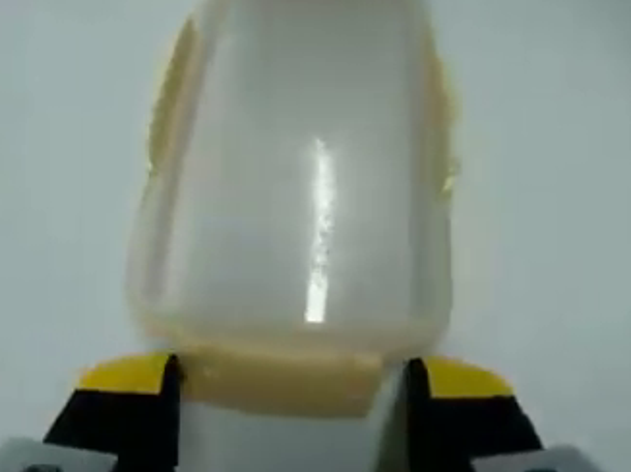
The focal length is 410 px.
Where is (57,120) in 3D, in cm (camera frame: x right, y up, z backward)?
(-12.3, 5.1, -16.1)

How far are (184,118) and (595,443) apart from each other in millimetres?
219

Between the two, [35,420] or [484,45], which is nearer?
[35,420]

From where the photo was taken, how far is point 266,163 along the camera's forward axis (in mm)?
151

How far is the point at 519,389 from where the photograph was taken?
130 millimetres

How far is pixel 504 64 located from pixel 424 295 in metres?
0.121

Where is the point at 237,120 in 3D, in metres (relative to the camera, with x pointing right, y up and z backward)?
(-0.031, 0.046, -0.156)

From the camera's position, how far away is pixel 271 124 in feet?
0.511

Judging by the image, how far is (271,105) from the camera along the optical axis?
159 millimetres

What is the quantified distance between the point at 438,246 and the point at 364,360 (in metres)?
0.051

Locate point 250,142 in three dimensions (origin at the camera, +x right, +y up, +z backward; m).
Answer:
(-0.025, 0.036, -0.153)

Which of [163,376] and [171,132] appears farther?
[171,132]

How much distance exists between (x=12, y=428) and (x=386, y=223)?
17.4cm

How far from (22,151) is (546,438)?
0.845ft

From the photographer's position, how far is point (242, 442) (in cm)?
12.6

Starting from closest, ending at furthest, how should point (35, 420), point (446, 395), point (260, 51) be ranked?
point (446, 395)
point (35, 420)
point (260, 51)

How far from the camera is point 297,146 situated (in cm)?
15.4

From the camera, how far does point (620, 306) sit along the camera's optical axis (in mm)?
138

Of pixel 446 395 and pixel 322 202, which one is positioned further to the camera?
pixel 322 202

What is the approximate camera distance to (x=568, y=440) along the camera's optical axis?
12.3 cm

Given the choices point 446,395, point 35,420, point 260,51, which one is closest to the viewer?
point 446,395

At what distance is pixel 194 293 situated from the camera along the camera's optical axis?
13.8cm
